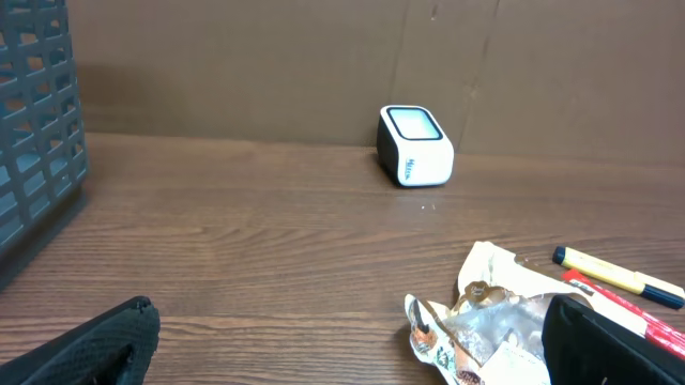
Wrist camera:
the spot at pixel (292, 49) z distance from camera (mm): 547
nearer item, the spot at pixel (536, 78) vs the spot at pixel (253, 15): spot at pixel (253, 15)
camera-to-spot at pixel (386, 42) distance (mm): 552
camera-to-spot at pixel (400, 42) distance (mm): 553
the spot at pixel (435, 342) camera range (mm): 254
